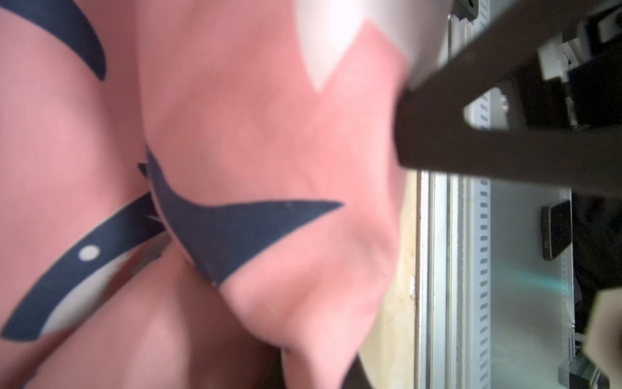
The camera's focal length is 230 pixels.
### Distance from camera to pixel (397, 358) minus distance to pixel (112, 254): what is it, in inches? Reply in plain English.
Estimated 3.6 inches.

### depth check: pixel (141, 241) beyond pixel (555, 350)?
No.

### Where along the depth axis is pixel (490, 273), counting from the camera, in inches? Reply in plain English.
Approximately 10.0 inches.

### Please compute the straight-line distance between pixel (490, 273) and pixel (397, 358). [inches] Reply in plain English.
6.4 inches

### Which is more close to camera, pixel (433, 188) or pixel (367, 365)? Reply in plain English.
Looks like pixel (367, 365).

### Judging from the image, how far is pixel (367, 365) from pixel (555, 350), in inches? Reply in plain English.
Straight line: 19.0 inches.

